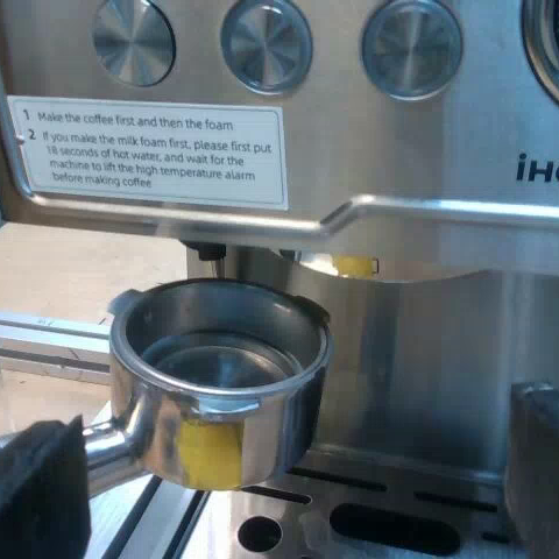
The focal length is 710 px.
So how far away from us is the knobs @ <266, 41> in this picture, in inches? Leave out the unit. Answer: 5.9
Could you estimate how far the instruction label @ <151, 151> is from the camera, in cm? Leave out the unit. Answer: 17.1
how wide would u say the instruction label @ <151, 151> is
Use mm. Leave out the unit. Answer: 25
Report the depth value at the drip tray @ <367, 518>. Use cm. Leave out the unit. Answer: 31.7
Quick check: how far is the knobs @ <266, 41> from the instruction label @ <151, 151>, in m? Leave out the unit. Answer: 0.040
